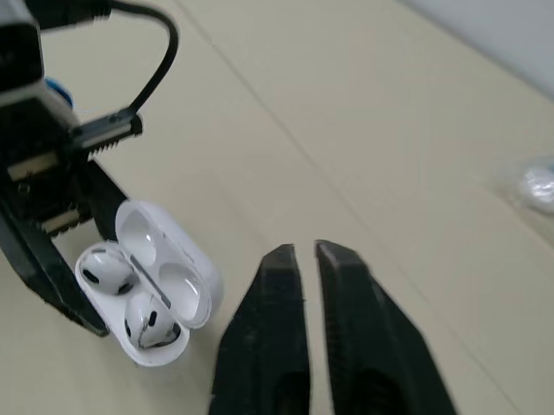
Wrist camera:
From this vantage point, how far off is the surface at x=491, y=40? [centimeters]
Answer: 61.3 cm
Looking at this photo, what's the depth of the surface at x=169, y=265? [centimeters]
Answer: 14.5 cm
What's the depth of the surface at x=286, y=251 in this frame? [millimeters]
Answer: 86 mm
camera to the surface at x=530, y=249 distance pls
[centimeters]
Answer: 36.8 cm
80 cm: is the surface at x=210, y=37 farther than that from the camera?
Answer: nope
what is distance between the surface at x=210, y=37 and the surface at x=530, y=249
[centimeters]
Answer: 48.2 cm
